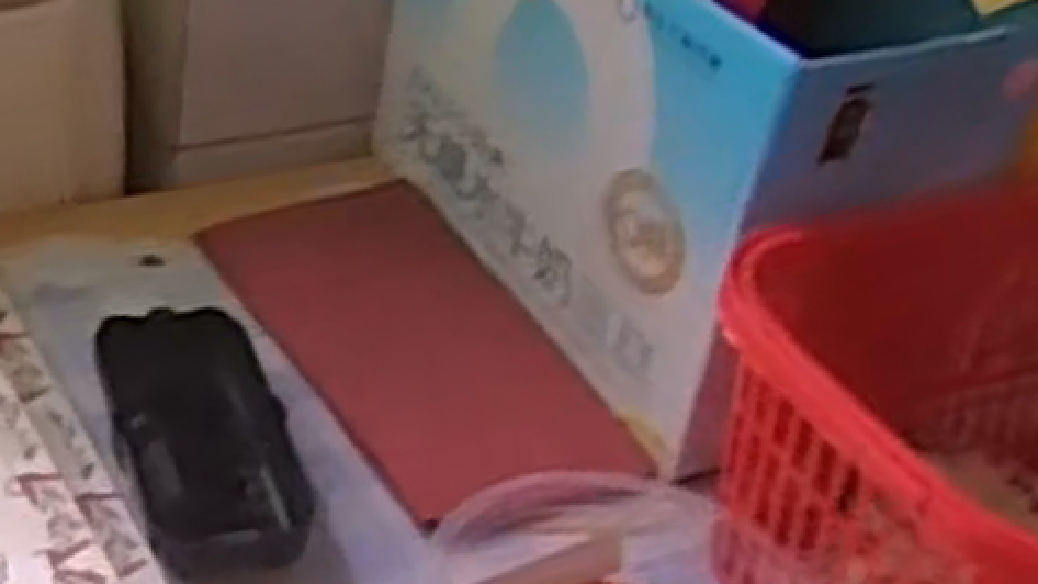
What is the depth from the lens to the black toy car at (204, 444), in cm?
56.0
